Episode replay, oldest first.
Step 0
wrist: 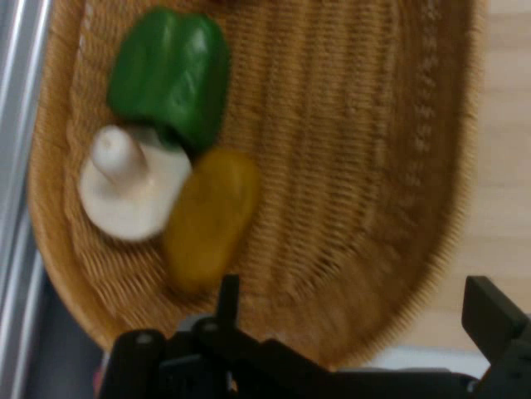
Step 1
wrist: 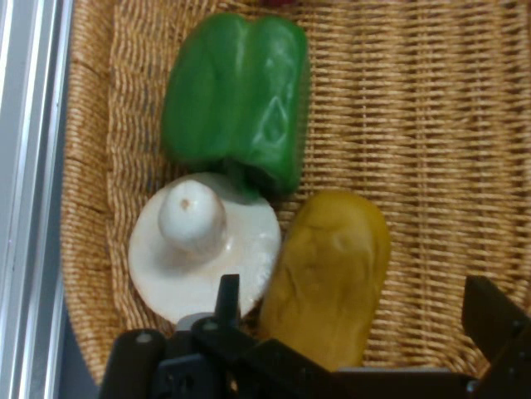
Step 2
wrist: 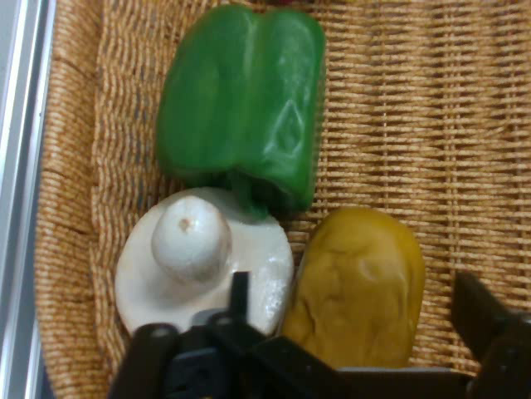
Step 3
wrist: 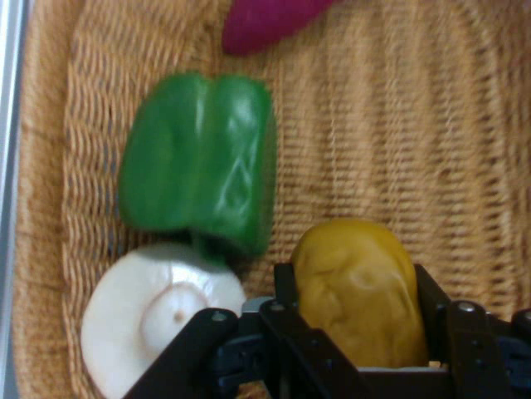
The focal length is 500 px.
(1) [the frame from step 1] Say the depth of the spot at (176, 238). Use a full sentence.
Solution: Relative to the camera, the spot at (176, 238) sits at a depth of 0.199 m.
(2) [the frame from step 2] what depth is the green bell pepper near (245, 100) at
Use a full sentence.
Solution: The green bell pepper near (245, 100) lies at roughly 0.191 m from the camera.
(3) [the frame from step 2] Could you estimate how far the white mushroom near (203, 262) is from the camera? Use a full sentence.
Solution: The depth of the white mushroom near (203, 262) is 0.169 m.
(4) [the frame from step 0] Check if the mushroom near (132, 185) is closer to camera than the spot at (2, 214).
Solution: Yes.
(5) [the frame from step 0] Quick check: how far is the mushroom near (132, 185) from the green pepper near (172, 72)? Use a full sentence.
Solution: The 3D distance between the mushroom near (132, 185) and the green pepper near (172, 72) comes to 0.074 m.
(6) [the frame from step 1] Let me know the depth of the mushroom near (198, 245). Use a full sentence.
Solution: The mushroom near (198, 245) appears at a camera distance of 0.207 m.
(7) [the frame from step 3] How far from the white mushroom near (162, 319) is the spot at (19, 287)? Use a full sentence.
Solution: Going straight from the spot at (19, 287) to the white mushroom near (162, 319) covers 0.062 m.
